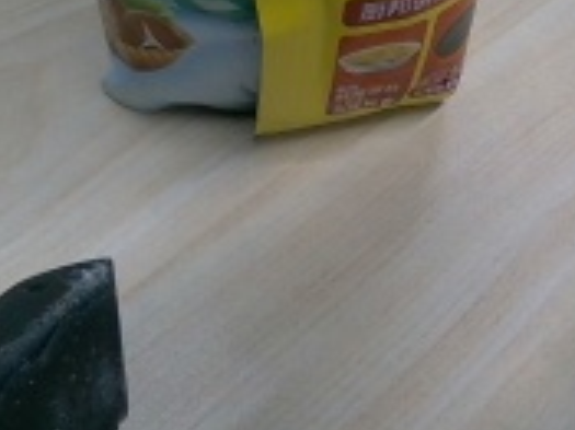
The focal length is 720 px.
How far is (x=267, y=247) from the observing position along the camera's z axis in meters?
0.142

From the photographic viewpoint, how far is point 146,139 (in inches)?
6.24

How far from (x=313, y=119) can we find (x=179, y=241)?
36 mm

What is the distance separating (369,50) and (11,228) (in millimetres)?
78

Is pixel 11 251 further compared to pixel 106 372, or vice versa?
pixel 11 251

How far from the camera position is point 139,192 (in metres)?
0.151

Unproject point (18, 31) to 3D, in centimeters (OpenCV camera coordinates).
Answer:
(-6.2, -4.3, 17.8)

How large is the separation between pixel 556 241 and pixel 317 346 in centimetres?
5.4

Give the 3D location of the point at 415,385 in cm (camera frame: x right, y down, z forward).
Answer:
(2.3, 3.1, 12.5)

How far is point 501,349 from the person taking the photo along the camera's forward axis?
0.419 feet

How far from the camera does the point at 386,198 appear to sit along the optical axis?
148 mm

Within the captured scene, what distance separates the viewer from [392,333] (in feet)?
0.429

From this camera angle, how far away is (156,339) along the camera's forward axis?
0.432 feet

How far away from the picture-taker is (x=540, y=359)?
0.126 meters

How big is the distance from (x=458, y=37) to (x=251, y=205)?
0.053 meters

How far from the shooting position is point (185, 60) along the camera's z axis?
5.26 inches

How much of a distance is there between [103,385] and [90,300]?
0.012 meters

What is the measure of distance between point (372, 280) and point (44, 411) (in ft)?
0.247

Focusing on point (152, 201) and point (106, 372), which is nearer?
point (106, 372)

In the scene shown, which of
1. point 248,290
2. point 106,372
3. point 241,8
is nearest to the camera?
point 106,372

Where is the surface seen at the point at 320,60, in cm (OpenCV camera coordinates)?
(0.6, -2.7, 12.5)

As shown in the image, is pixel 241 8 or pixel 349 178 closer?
pixel 241 8

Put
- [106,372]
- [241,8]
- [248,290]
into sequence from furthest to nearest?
[248,290] > [241,8] > [106,372]
